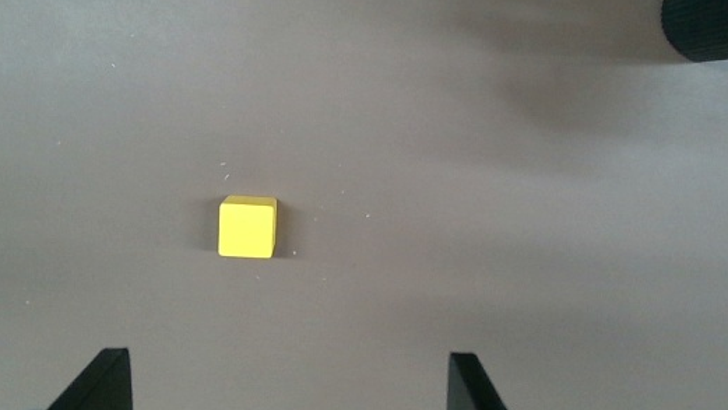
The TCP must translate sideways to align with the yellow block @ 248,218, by 6.0 cm left.
